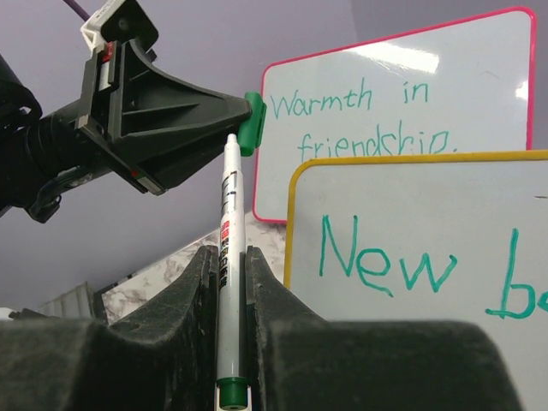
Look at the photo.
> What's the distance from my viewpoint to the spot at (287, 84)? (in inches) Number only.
26.7
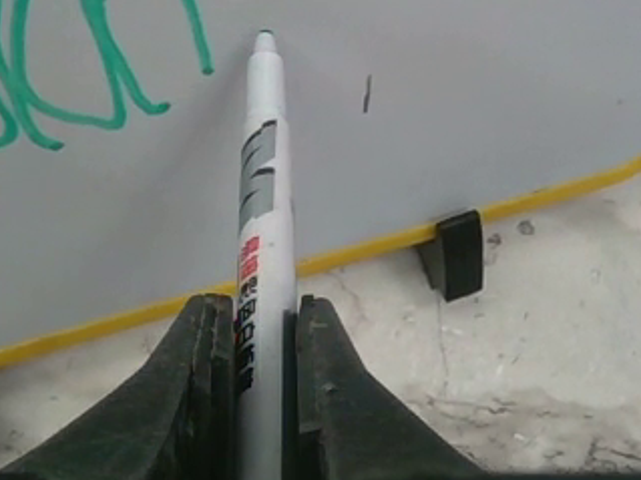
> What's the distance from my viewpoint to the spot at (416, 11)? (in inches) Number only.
7.6
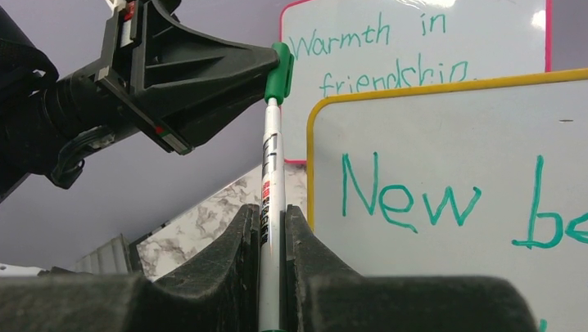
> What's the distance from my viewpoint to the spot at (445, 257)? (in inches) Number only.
9.4
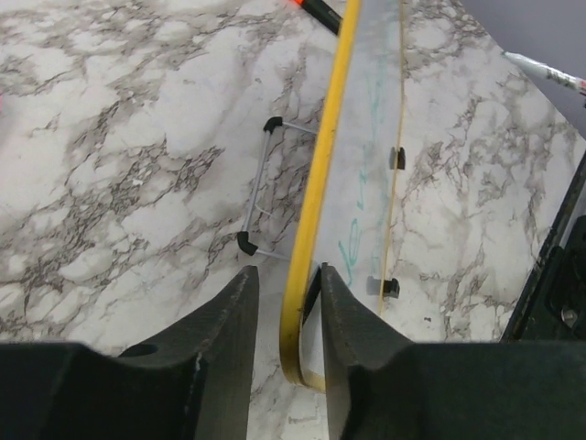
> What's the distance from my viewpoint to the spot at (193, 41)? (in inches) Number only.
17.2
